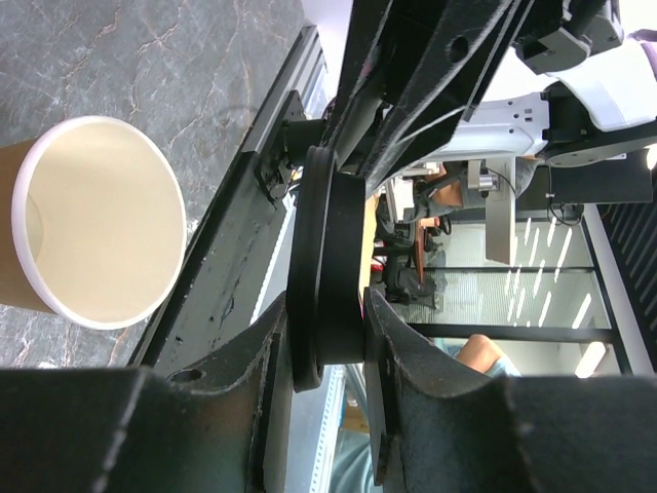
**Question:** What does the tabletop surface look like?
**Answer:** Grey with a veined, marble-like pattern

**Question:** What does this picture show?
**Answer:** A tilted view from a gripper holding a black object next to a cup on a grey marbled surface, with robot arm parts and a room with people in the background.

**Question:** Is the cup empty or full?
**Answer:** Empty

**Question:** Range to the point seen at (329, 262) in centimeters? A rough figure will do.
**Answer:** Its depth is about 12 cm.

